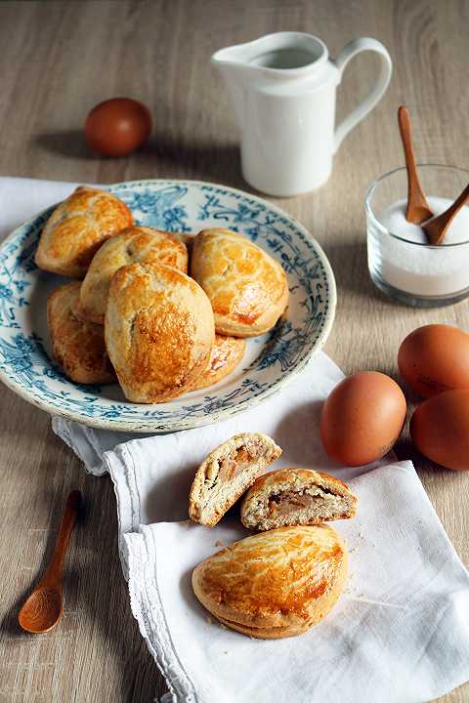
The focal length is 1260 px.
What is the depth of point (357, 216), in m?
0.971
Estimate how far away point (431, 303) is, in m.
0.877
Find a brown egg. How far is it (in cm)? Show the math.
Pixel: (362, 418)
Edge pixels: (337, 460), (388, 376)
Size in the image = √((388 − 337)² + (460 − 376)²) = 98 px
True size ≈ 5.8 cm
Depth = focal length × true size / size in the image = 1260 × 5.8 / 98 = 74.6 cm
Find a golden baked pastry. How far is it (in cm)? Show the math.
Pixel: (275, 580)
Edge pixels: (198, 599), (345, 560)
Size in the image = √((345 − 198)² + (599 − 560)²) = 152 px
True size ≈ 8.0 cm
Depth = focal length × true size / size in the image = 1260 × 8.0 / 152 = 66.3 cm
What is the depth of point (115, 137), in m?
1.020
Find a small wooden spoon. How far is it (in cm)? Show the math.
Pixel: (51, 579)
Edge pixels: (34, 633), (77, 490)
Size in the image = √((77 − 34)² + (633 − 490)²) = 149 px
True size ≈ 8.3 cm
Depth = focal length × true size / size in the image = 1260 × 8.3 / 149 = 70.2 cm
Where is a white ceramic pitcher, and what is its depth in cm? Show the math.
Pixel: (292, 106)
Edge pixels: (271, 194), (310, 34)
Size in the image = √((310 − 271)² + (194 − 34)²) = 165 px
True size ≈ 12.3 cm
Depth = focal length × true size / size in the image = 1260 × 12.3 / 165 = 93.9 cm
